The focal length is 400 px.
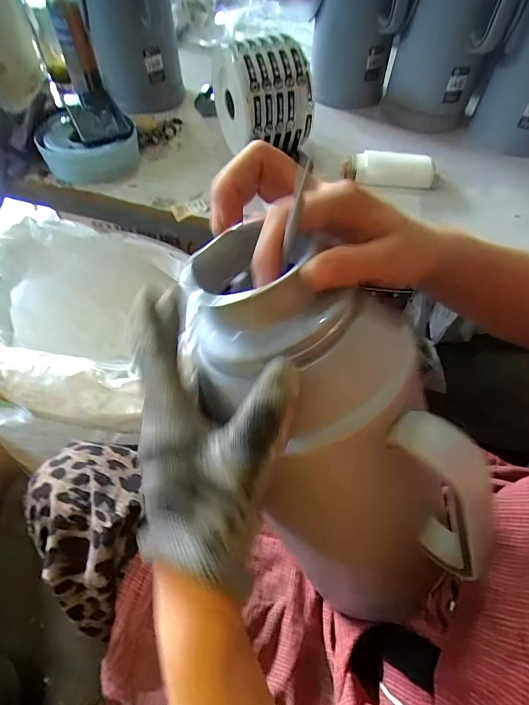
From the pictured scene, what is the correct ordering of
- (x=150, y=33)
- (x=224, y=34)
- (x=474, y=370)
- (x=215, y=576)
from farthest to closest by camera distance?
(x=474, y=370)
(x=224, y=34)
(x=150, y=33)
(x=215, y=576)

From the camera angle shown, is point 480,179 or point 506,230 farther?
point 480,179

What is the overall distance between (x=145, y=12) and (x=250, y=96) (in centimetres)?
25.7

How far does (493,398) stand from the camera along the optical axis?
111.4 cm

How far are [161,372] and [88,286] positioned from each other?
503 millimetres

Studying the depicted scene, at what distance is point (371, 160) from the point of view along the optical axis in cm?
62.1

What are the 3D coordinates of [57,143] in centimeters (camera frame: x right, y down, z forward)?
(-32.5, -32.9, 62.5)

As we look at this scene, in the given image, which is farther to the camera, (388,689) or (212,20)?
(212,20)

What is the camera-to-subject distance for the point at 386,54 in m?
0.79

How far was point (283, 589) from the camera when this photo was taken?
15.27 inches

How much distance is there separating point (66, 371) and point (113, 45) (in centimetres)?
61.4

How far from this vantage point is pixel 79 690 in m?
0.69

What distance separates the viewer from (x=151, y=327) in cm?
22.3

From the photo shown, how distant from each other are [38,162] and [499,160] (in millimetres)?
778

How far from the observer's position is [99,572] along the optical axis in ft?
1.15

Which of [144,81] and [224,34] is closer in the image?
[144,81]

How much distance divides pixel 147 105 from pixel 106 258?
367 mm

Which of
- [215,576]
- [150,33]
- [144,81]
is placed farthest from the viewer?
[144,81]

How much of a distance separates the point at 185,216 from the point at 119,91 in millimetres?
395

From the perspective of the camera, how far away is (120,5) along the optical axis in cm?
63.3

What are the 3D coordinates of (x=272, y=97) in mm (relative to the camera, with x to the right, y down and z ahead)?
(12, -382, 597)

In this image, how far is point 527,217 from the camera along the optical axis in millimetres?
626

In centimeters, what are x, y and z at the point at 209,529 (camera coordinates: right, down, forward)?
(-2.6, 8.3, 18.6)
